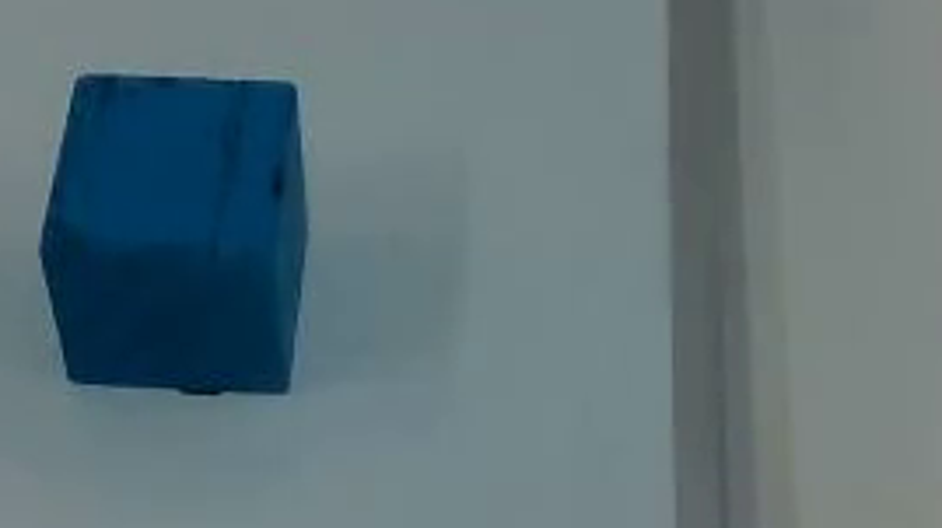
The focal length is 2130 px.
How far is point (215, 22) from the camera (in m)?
0.545
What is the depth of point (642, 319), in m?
0.478
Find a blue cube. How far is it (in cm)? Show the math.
Pixel: (173, 211)
Edges: (167, 388), (182, 77)
Apparent span = √((182 − 167)² + (388 − 77)²) = 311 px
Real span ≈ 6.8 cm
Depth = focal length × real span / apparent span = 2130 × 6.8 / 311 = 46.6 cm
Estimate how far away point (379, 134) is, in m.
0.517
